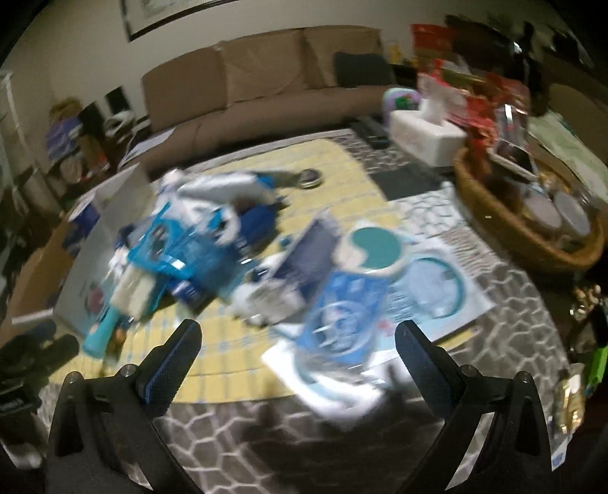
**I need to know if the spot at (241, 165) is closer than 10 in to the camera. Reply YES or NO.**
NO

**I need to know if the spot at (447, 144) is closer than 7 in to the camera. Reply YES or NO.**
NO

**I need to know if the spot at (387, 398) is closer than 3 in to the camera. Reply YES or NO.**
NO

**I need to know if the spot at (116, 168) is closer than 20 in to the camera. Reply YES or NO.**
NO

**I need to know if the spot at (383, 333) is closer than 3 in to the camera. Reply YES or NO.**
NO

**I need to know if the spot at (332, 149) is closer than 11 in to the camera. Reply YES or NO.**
NO

